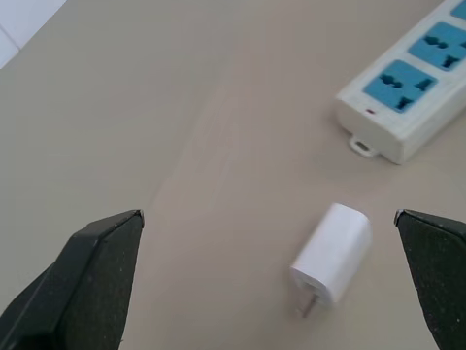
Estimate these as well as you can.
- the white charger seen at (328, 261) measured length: 6.4 cm
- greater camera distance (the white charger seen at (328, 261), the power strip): The power strip
